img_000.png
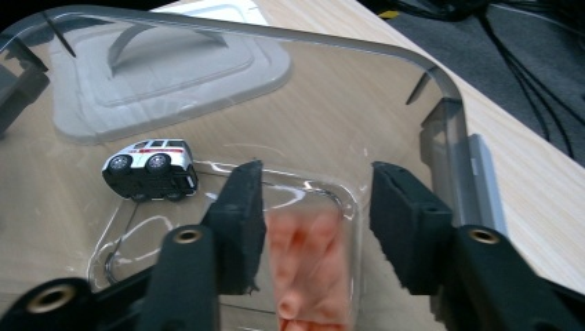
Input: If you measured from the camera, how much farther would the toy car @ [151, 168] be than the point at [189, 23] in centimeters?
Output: 4.2 centimetres.
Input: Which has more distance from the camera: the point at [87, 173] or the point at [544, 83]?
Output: The point at [544, 83].
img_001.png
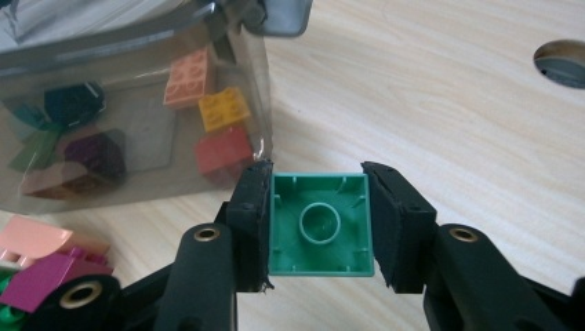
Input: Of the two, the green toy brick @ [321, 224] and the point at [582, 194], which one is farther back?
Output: The point at [582, 194].
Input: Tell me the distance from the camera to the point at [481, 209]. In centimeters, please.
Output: 17.2 centimetres.
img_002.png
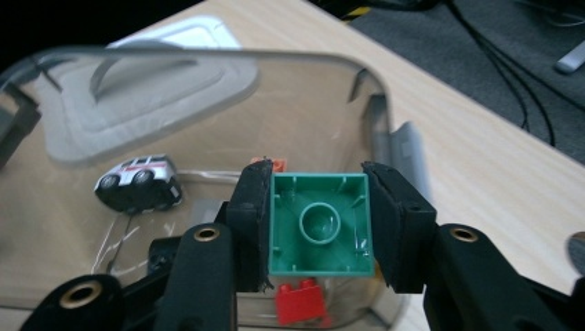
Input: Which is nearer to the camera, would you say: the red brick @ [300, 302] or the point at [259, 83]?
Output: The red brick @ [300, 302].
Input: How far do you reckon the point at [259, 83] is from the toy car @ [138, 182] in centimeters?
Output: 18.7 centimetres.
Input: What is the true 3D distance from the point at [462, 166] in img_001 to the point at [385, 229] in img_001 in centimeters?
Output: 13.7 centimetres.
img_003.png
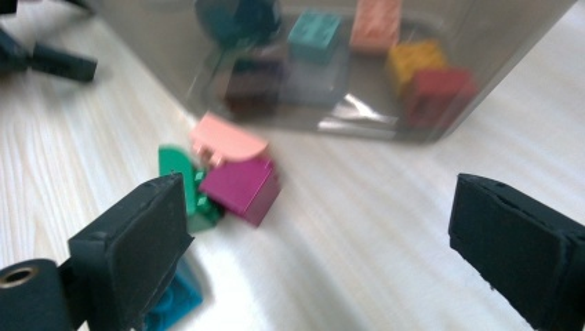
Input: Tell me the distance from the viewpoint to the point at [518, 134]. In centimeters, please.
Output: 19.2 centimetres.
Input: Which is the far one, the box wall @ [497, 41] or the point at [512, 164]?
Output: The point at [512, 164].
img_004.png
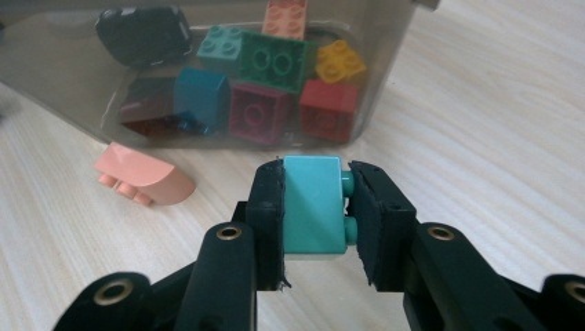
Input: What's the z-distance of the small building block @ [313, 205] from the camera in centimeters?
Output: 9.4 centimetres.
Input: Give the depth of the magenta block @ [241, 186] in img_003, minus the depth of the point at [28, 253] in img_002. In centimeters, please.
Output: -9.7 centimetres.
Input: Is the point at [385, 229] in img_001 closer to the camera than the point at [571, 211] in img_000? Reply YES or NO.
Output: YES.
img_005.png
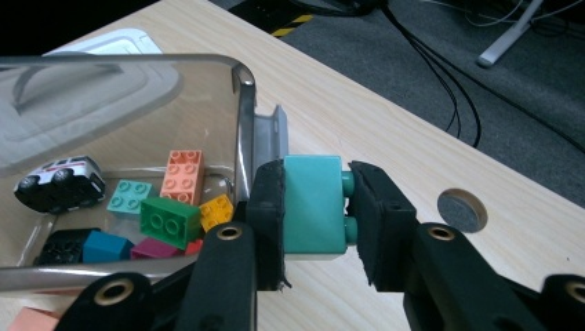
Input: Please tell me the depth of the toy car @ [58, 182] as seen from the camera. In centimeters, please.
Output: 25.9 centimetres.
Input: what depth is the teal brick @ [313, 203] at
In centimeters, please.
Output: 9.5 centimetres.
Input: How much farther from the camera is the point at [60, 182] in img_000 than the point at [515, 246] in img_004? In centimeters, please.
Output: 9.4 centimetres.
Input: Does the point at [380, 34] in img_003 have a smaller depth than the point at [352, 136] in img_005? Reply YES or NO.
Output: YES.
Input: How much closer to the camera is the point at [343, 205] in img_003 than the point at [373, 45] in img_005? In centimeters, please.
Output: 128.5 centimetres.
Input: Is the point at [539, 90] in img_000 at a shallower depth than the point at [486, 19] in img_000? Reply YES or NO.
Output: YES.
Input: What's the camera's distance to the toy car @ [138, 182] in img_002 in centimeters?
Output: 23.6 centimetres.
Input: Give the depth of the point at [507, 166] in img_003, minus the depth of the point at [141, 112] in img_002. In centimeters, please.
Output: -14.7 centimetres.
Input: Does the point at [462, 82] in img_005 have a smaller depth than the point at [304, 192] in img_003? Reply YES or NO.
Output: NO.
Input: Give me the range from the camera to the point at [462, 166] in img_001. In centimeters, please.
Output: 18.6 centimetres.
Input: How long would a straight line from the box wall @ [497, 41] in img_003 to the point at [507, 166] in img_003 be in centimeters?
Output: 9.8 centimetres.
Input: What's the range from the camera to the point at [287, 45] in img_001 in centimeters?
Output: 26.5 centimetres.
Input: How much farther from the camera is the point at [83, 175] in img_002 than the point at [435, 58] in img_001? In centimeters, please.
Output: 6.4 centimetres.
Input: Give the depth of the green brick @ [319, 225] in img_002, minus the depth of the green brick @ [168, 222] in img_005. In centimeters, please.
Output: -15.6 centimetres.
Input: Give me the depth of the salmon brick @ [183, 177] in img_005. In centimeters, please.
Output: 28.9 centimetres.
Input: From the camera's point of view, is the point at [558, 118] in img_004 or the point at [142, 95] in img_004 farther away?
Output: The point at [558, 118] in img_004.
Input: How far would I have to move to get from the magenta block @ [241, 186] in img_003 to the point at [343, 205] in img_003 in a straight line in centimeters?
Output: 6.3 centimetres.
